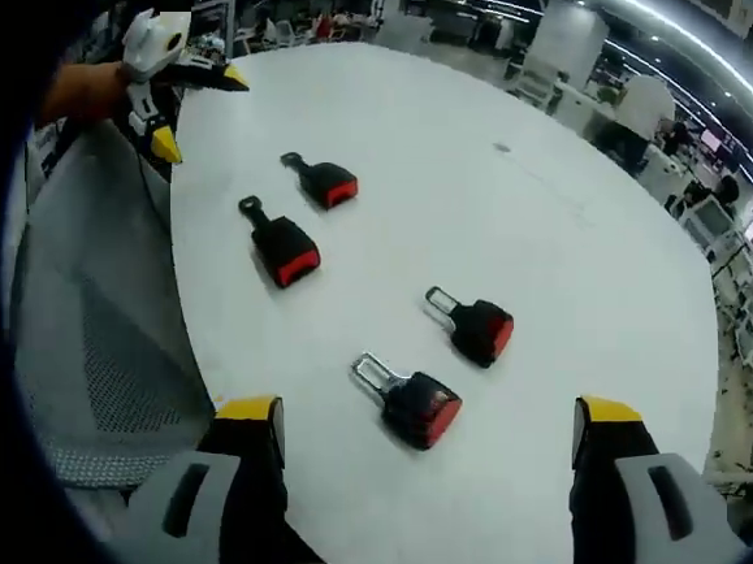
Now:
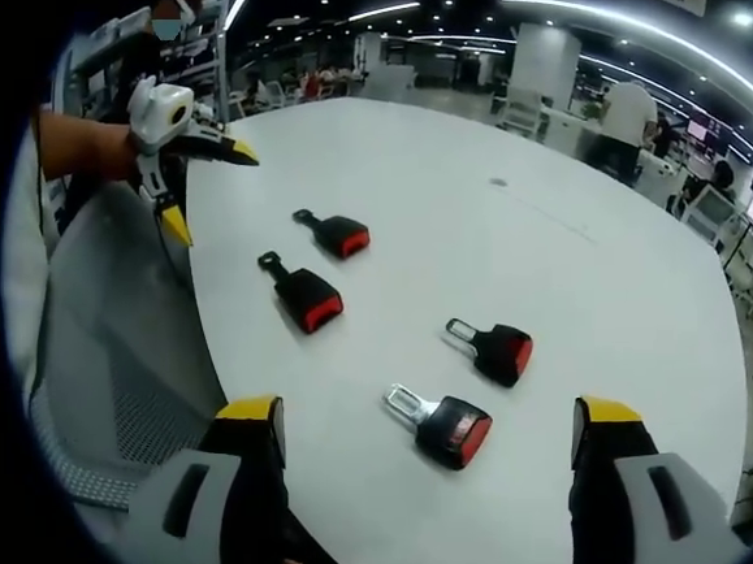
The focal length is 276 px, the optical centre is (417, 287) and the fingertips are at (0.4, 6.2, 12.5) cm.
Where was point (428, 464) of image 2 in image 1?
[393, 441]
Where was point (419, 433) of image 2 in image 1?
[386, 408]
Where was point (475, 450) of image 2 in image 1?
[442, 431]
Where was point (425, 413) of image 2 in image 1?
[395, 388]
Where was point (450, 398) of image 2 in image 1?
[421, 374]
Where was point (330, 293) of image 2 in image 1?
[309, 245]
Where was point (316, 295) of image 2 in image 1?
[294, 247]
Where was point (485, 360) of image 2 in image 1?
[463, 336]
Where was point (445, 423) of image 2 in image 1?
[414, 401]
